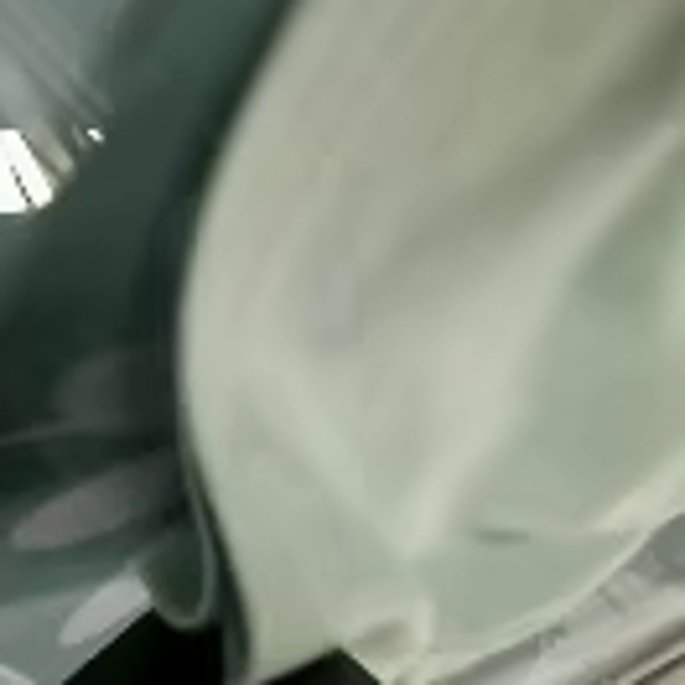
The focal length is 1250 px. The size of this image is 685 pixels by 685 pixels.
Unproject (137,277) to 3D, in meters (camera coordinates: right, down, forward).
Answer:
(-0.021, -0.007, 0.125)

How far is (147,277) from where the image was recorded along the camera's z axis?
12.6 centimetres

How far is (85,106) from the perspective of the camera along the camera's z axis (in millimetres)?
106

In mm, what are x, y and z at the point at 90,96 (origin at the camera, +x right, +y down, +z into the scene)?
(-21, -21, 106)

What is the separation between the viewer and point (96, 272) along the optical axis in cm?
12.1

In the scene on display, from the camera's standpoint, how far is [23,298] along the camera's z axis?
0.117 metres

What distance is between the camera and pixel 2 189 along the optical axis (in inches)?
4.21

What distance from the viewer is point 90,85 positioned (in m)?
0.105

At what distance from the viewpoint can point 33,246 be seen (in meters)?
0.114

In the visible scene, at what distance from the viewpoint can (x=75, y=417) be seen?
0.134 m

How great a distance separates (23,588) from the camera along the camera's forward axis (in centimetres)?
15.1

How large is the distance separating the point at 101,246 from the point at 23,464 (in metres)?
0.030

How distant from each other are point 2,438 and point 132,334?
0.058ft

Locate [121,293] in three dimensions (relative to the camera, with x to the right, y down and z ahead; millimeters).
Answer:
(-22, -5, 125)
